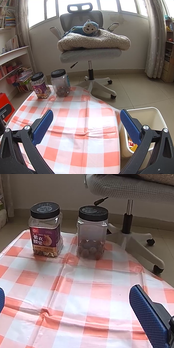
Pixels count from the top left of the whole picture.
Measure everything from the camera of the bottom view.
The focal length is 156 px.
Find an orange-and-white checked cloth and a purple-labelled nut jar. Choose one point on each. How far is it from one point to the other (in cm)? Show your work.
Orange-and-white checked cloth: pixel (70, 330), depth ≈ 31.4 cm
Purple-labelled nut jar: pixel (46, 232), depth ≈ 48.8 cm
Difference across the image ≈ 24.6 cm
Depth difference = 48.8 - 31.4 = 17.4 cm
Distance = sqrt(difference across the image^2 + depth difference^2) = sqrt(24.6^2 + 17.4^2) = 30.1 cm
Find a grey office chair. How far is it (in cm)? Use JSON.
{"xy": [133, 186], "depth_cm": 48.6}
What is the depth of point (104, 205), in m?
1.34
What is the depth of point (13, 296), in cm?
39.8
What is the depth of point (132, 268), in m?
0.47
